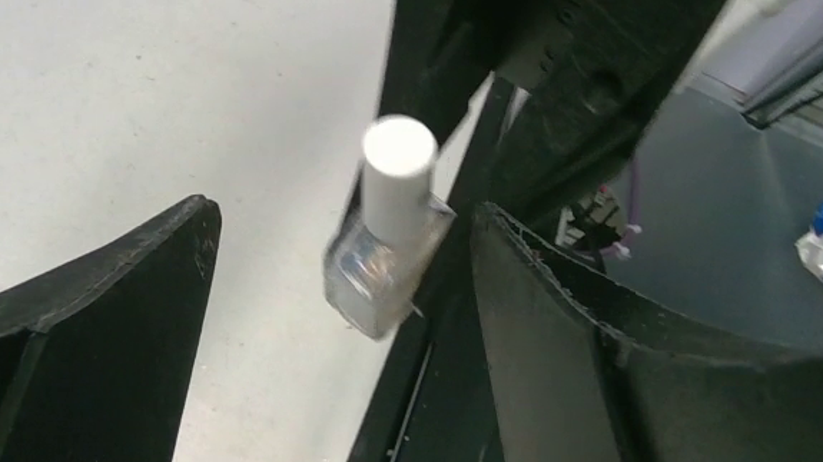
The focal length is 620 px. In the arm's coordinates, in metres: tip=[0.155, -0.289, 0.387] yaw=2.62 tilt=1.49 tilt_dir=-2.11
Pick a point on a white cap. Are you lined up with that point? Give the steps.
White cap: pixel (398, 140)
Spot straight below the gripper: (341, 212)
Error right in the image ~ 0.006 m
Error up in the image ~ 0.005 m
Image right, in the arm's axes = (cos(yaw), sin(yaw)) = (cos(2.62), sin(2.62)) = (-0.867, 0.498)
Image up, in the arm's axes = (-sin(yaw), cos(yaw)) = (-0.498, -0.867)
Move = error right * image right + error up * image up = 0.006 * (-0.867, 0.498) + 0.005 * (-0.498, -0.867) = (-0.008, -0.001) m
Target = tip + move = (0.155, -0.289) + (-0.008, -0.001) = (0.147, -0.290) m
Distance to move = sqrt((-0.008)**2 + (-0.001)**2) = 0.008 m
Lined up (within 0.02 m)? 0.008 < 0.02, so yes
